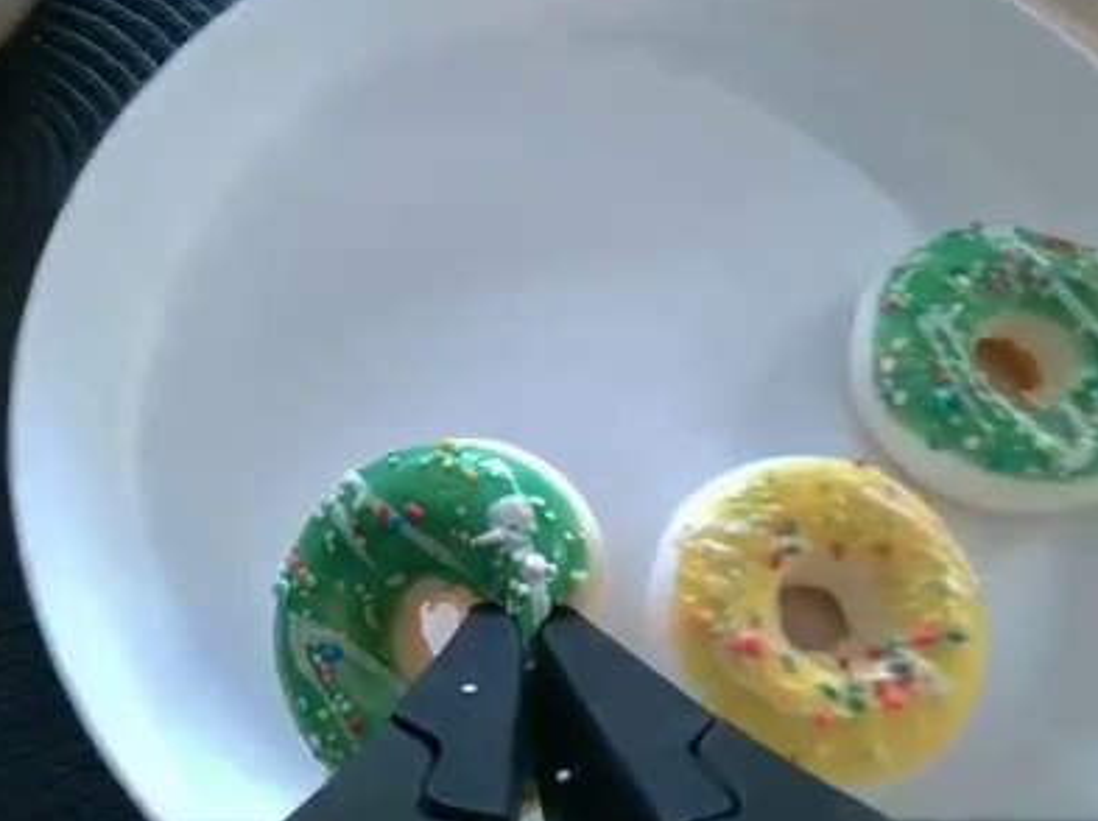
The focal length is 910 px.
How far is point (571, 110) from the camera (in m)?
0.18
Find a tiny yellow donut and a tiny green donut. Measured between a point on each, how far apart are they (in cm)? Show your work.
Tiny yellow donut: at (825, 610), depth ≈ 13.1 cm
Tiny green donut: at (375, 610), depth ≈ 11.6 cm
Gap in the image plane ≈ 6.4 cm
Depth gap = 13.1 − 11.6 = 1.5 cm
Straight-line distance = √(gap in the image plane² + depth gap²) = √(6.4² + 1.5²) = 6.6 cm
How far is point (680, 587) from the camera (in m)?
0.13
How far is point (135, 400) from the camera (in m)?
0.15
